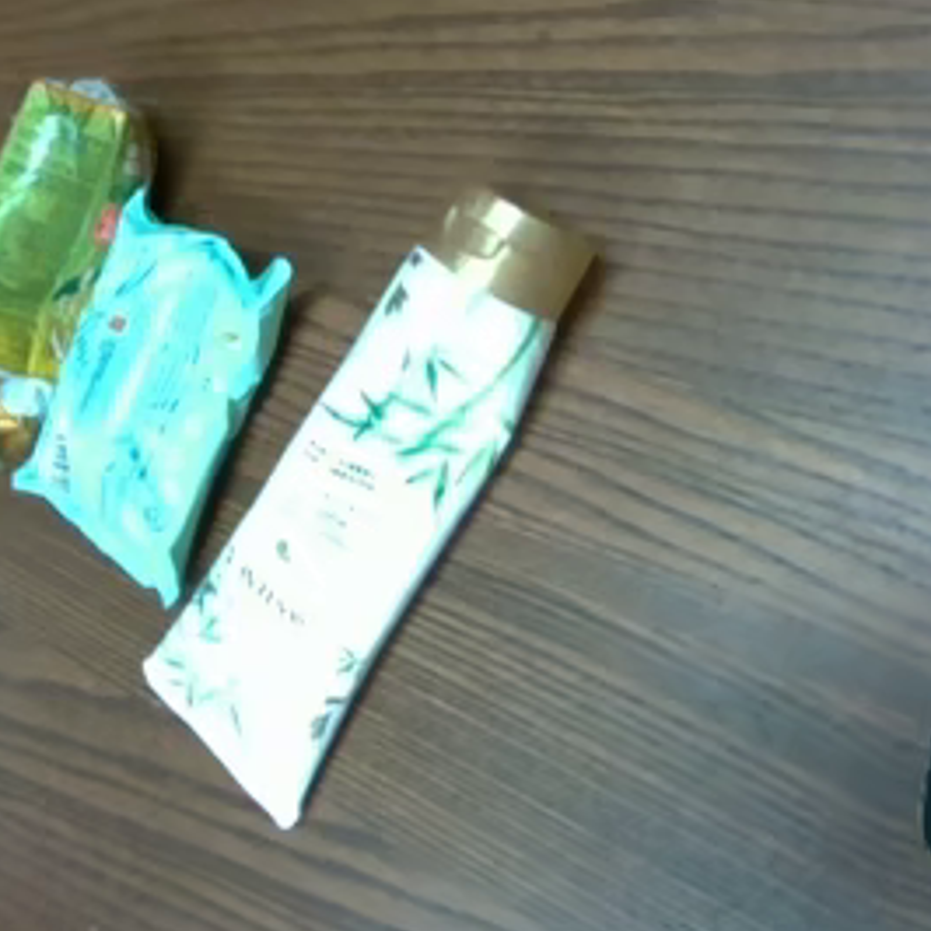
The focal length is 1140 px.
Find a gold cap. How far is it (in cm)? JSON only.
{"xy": [509, 253], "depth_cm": 33.1}
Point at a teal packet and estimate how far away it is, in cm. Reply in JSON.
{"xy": [176, 337], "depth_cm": 40.4}
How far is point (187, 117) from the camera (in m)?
0.45
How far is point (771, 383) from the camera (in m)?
0.33
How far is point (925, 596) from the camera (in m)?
0.30
